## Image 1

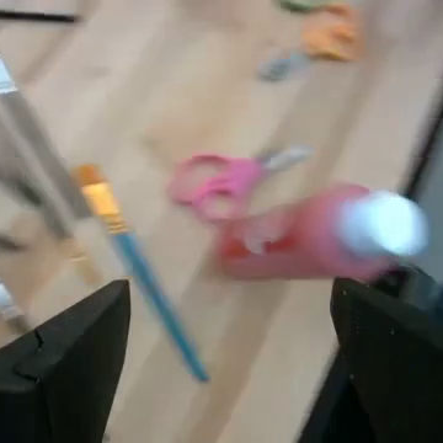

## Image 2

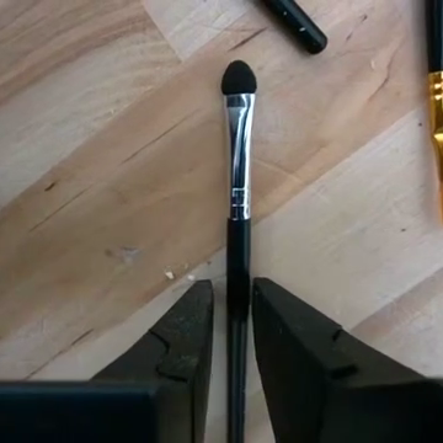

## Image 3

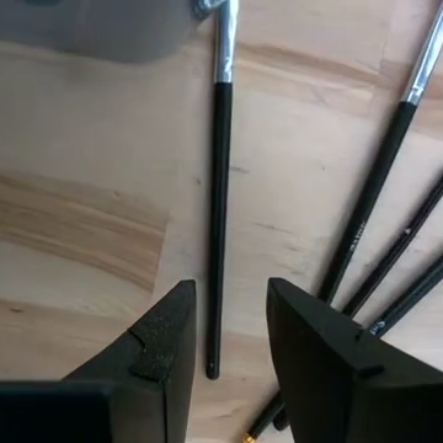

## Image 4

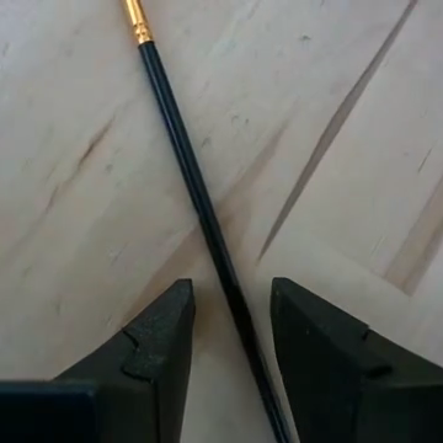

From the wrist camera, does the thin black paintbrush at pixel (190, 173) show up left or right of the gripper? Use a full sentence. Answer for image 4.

Relative to the end effector, the thin black paintbrush at pixel (190, 173) falls on the left.

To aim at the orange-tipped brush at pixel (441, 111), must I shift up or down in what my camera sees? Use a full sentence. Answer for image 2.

To line up on the orange-tipped brush at pixel (441, 111), the camera view shows the gripper should go up.

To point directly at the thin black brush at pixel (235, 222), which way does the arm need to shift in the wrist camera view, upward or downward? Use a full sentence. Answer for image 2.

To point straight at the thin black brush at pixel (235, 222), the robot's hand shifts in its camera picture up.

